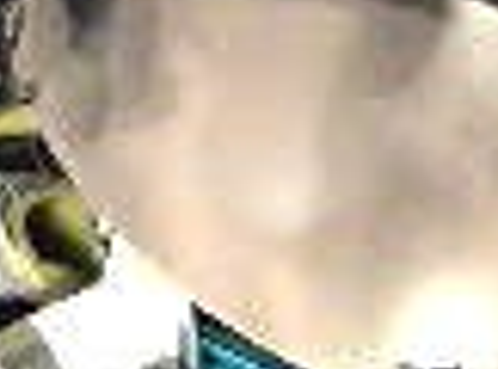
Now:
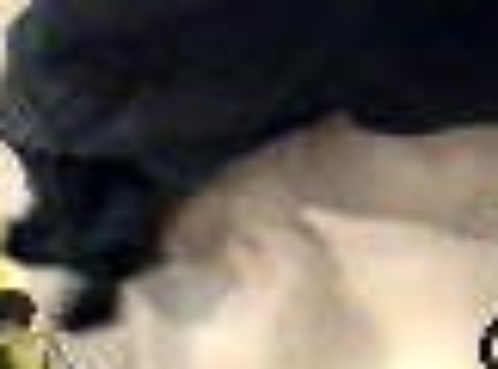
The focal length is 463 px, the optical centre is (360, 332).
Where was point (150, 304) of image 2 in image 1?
[146, 71]
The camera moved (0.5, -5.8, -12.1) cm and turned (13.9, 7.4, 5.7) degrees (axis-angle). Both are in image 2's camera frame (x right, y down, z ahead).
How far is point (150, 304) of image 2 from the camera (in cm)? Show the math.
Match in image 1: (146, 71)
Lens distortion: too large to triangulate
Estimated depth ≈ 36.8 cm
